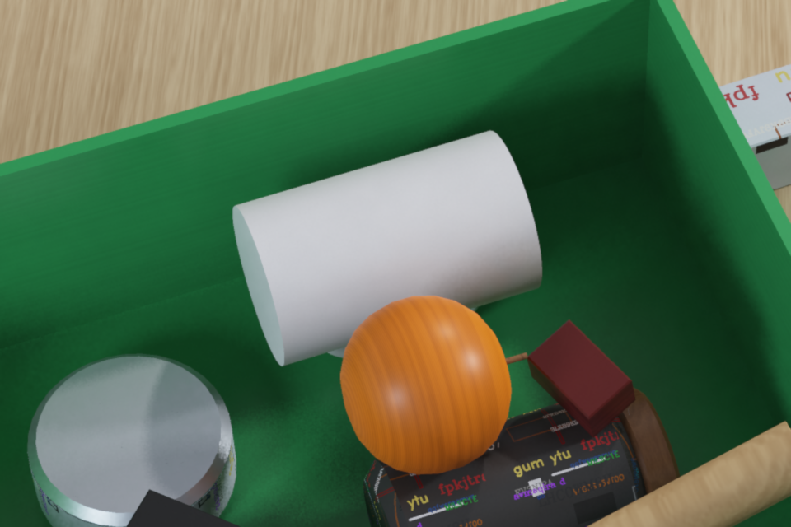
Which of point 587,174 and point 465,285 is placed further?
point 587,174

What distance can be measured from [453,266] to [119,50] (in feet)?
0.866

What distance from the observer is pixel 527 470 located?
4.080ft

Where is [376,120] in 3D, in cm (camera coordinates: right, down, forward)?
(-0.8, -6.1, 133.0)

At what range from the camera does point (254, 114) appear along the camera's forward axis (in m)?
1.299

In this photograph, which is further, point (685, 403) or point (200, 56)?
point (200, 56)

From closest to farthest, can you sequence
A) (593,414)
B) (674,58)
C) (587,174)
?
(593,414) < (674,58) < (587,174)

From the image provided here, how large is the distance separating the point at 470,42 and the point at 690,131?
0.334ft

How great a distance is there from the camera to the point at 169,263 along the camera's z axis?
4.462 feet

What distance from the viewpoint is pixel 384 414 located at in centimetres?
120.4

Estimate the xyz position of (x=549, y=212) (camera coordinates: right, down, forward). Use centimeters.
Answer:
(6.9, -2.3, 140.1)

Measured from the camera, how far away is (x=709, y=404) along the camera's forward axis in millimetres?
1339

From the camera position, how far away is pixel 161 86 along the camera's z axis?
145.4cm

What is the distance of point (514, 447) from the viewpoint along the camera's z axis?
4.101 feet

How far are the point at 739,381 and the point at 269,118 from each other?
23.2 cm

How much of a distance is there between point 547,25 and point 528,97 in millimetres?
46

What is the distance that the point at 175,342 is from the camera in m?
1.366

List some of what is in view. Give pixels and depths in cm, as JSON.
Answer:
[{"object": "jar", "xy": [534, 475], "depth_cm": 124.3}, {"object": "mug", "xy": [386, 243], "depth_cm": 127.0}]
